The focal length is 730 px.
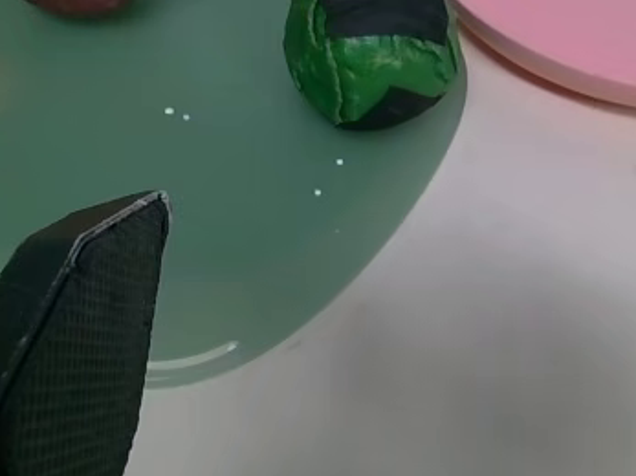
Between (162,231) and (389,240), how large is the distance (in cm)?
13.3

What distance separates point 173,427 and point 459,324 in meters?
0.082

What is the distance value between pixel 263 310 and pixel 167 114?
3.32 inches

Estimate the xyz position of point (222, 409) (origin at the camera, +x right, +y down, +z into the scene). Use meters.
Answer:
(-0.024, 0.044, 0.194)

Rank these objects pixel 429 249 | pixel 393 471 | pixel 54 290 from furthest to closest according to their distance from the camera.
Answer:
pixel 429 249 → pixel 393 471 → pixel 54 290

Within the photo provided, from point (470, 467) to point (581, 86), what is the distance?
14.7cm

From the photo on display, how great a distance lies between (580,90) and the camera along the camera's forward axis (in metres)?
0.260

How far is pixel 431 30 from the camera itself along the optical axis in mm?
237

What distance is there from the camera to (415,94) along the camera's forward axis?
242mm

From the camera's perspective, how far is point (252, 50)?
10.79 inches

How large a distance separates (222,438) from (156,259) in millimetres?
104

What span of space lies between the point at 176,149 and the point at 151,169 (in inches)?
0.45

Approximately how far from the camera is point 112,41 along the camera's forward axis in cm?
27.6

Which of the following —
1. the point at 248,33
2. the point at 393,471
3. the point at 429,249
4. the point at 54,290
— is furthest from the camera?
the point at 248,33

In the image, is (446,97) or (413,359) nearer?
(413,359)

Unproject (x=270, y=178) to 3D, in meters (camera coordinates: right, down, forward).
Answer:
(-0.015, -0.020, 0.236)

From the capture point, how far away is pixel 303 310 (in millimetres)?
211

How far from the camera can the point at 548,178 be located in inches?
9.51

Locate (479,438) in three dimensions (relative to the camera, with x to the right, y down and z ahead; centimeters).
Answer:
(4.2, 5.1, 19.0)

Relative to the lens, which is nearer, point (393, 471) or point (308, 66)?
point (393, 471)

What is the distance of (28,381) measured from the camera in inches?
2.55

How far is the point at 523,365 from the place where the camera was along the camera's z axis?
202 mm
